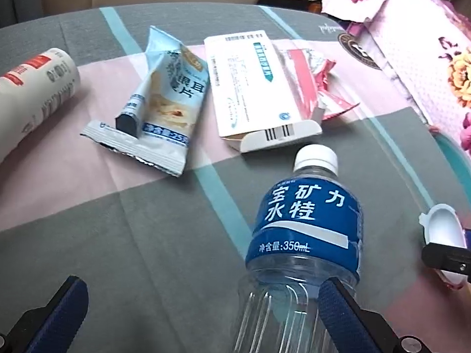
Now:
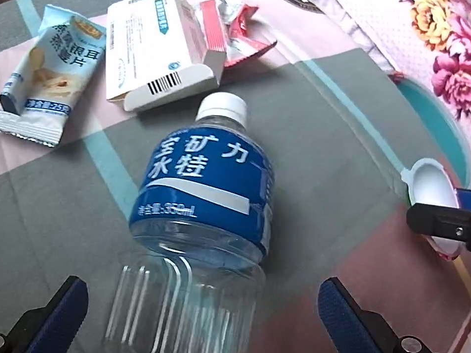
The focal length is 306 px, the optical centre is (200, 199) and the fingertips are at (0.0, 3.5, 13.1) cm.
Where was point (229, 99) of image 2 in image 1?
[325, 151]
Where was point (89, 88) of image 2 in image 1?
[198, 120]
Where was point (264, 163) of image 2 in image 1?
[357, 206]
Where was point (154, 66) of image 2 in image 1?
[265, 113]
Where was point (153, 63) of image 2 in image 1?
[263, 109]
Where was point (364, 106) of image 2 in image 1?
[416, 165]
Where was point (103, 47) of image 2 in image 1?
[207, 82]
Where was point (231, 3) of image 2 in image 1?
[314, 55]
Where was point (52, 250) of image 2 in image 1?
[169, 275]
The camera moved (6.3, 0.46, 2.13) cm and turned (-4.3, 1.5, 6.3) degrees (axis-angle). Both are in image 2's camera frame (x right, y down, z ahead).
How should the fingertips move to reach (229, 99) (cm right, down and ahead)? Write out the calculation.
Same point in image 1: (325, 151)
Lens distortion: too large to triangulate
Depth: about 16.3 cm
Right of the camera: about 1.6 cm
Down from the camera: about -5.6 cm
From the fingertips = (right, down, depth) - fingertips = (1.6, -5.6, 16.3) - (0.0, 3.5, 13.1) = (1.6, -9.1, 3.2) cm
Between the fingers? no
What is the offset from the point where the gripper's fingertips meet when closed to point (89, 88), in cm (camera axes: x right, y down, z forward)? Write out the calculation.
Same point in image 1: (198, 120)
Lens distortion: too large to triangulate
Depth: about 20.2 cm
Right of the camera: about -8.1 cm
Down from the camera: about -8.2 cm
From the fingertips = (right, down, depth) - fingertips = (-8.1, -8.2, 20.2) - (0.0, 3.5, 13.1) = (-8.1, -11.7, 7.1) cm
Between the fingers? no
